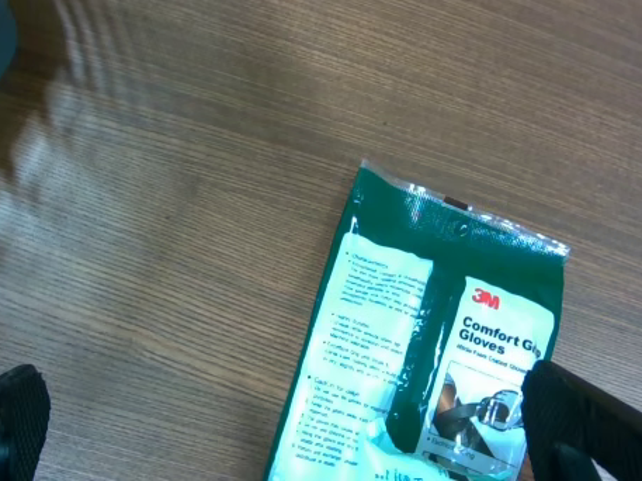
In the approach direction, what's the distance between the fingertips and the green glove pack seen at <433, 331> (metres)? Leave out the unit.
0.120
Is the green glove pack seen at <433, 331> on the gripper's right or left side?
right
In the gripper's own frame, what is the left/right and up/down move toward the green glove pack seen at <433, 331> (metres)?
0.077 to the right / 0.081 down
